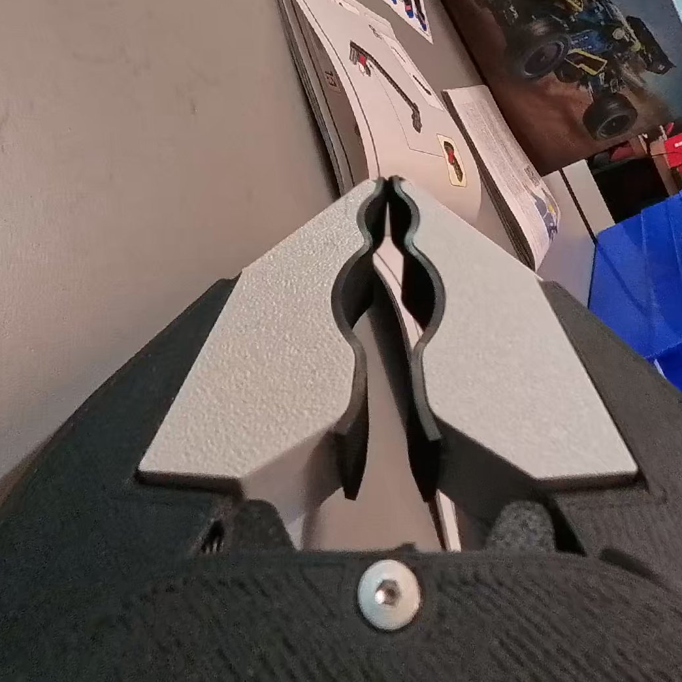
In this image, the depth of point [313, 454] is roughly 0.074 m.
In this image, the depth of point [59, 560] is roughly 0.065 m.
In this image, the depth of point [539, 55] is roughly 0.357 m.
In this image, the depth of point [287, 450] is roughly 0.071 m.
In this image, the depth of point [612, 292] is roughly 0.426 m.
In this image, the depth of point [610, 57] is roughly 0.338 m.
